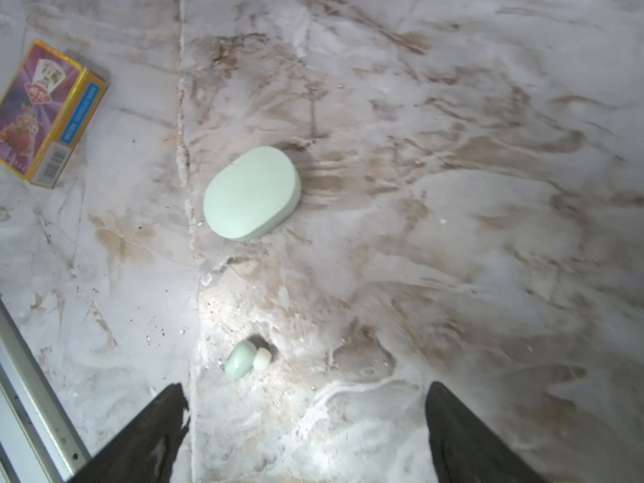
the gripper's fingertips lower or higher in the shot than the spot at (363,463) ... Higher.
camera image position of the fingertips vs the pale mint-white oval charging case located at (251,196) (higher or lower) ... Lower.
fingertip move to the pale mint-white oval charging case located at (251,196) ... Left by 2.9 cm, up by 3.5 cm, forward by 9.3 cm.
